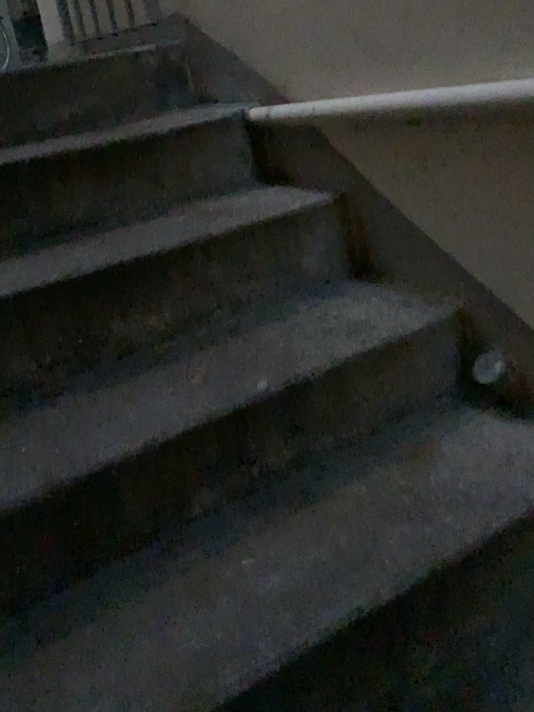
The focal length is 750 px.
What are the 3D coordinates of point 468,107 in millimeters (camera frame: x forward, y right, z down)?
(1144, 312, -384)

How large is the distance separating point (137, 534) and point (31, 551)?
16 centimetres

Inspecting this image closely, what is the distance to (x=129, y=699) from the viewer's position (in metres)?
0.90

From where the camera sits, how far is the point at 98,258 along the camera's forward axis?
4.48 ft

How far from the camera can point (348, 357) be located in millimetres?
1278

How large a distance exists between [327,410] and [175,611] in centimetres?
42

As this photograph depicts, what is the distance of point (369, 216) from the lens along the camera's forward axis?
1575mm

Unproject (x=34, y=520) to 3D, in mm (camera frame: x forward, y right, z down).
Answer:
(1038, -320, 225)

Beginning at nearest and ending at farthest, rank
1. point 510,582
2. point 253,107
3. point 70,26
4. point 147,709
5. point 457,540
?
point 147,709 < point 457,540 < point 510,582 < point 253,107 < point 70,26

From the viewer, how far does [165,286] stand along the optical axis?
1412 millimetres

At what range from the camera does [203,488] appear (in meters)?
1.19

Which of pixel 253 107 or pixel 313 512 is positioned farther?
pixel 253 107

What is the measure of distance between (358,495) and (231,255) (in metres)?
0.54

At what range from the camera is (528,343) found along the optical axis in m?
1.31

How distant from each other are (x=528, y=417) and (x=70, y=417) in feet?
2.62

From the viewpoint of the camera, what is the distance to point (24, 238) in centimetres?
153

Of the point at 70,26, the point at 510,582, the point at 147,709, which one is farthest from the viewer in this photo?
the point at 70,26

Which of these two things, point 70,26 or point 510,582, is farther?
point 70,26

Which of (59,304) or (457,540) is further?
(59,304)

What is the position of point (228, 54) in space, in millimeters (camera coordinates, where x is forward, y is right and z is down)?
(1817, -95, -749)

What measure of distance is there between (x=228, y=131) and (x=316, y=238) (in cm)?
39

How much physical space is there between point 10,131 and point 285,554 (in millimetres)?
1249

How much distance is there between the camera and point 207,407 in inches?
46.4
